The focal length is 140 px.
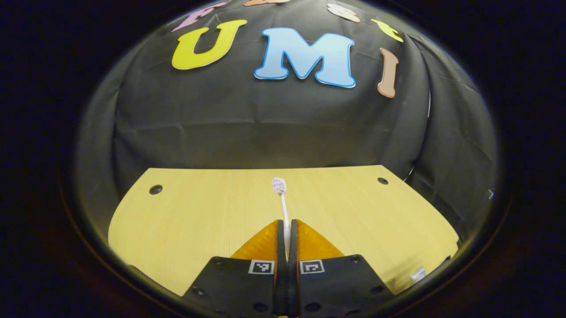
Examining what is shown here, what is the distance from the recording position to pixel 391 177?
19.00 inches

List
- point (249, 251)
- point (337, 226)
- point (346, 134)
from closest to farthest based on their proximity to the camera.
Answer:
1. point (249, 251)
2. point (337, 226)
3. point (346, 134)

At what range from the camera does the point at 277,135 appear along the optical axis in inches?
19.32

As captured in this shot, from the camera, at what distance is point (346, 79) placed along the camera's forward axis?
418mm

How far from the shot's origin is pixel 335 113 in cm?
47.8

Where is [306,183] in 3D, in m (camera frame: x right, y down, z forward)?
(0.073, 0.081, 0.435)

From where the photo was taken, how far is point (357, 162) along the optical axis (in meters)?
0.58

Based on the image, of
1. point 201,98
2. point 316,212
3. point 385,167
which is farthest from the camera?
point 385,167

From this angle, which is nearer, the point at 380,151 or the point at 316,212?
the point at 316,212

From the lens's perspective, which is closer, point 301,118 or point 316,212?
point 316,212

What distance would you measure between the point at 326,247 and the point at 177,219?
1.090 feet

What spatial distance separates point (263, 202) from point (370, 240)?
29.2 cm

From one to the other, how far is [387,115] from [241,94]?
2.065 ft

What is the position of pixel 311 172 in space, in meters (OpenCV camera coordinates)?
(0.103, 0.049, 0.494)

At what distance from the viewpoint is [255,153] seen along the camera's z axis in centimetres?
50.7

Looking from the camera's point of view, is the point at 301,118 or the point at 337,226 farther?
the point at 301,118

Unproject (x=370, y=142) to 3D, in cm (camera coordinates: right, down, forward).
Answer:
(39.0, -9.0, 53.6)

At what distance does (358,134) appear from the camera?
20.34 inches

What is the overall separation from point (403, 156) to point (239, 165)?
86.9cm

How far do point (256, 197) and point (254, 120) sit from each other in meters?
0.29

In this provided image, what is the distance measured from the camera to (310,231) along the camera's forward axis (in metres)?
0.11

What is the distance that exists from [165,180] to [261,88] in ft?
1.63

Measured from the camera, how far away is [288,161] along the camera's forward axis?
0.53 metres
